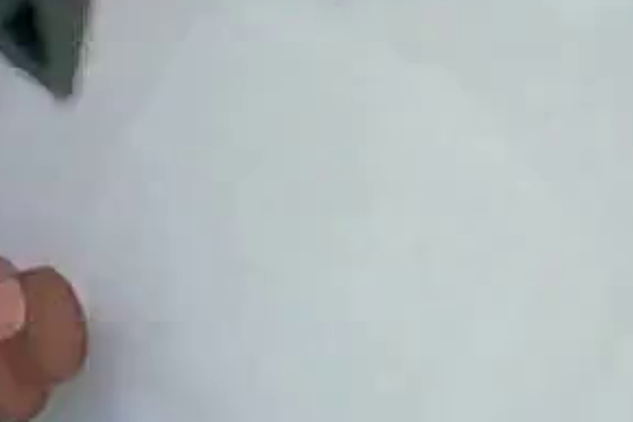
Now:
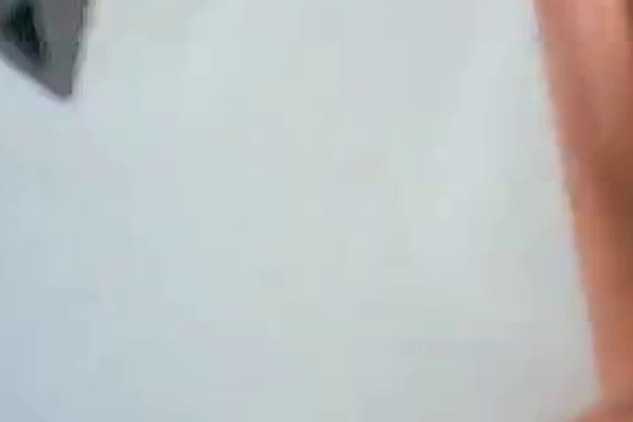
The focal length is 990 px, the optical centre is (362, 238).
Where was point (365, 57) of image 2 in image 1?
out of view
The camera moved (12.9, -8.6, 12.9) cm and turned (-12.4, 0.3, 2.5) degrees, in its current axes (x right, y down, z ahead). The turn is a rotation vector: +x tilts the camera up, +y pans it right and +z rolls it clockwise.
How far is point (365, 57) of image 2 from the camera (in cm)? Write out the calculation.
Match in image 1: out of view, so can't triangulate
Depth by eye ≈ 12.4 cm
